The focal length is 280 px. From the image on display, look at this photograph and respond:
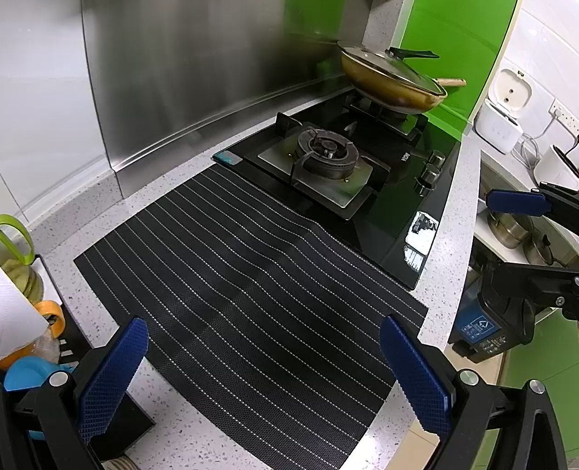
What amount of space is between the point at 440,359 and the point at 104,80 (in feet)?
1.368

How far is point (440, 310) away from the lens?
1.260 ft

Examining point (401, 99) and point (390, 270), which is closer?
point (390, 270)

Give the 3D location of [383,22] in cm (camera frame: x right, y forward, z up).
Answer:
(33.0, 70.5, 70.4)

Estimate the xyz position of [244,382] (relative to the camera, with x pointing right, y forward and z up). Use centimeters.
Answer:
(-4.7, 27.6, -16.2)

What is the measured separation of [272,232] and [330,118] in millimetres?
421

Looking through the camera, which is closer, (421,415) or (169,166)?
(421,415)

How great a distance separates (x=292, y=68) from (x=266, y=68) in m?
0.103

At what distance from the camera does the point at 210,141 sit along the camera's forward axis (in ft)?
1.669

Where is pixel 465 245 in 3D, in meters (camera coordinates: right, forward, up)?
(0.358, 0.492, -0.018)

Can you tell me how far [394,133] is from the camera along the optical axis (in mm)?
705

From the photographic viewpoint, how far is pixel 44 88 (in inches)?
7.76

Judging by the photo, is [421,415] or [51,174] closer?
[421,415]

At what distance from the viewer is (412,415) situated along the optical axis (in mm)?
277

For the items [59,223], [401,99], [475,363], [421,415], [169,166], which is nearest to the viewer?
[421,415]

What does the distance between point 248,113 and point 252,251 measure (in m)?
0.327

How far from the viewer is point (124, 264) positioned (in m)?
0.333

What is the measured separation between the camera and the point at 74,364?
0.231 metres

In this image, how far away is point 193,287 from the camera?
0.335 m

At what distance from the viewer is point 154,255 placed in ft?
1.153

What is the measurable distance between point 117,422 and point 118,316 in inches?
5.18

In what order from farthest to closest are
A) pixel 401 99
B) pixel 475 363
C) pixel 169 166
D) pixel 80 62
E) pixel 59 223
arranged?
1. pixel 475 363
2. pixel 401 99
3. pixel 169 166
4. pixel 59 223
5. pixel 80 62

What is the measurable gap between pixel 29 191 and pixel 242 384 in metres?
0.367
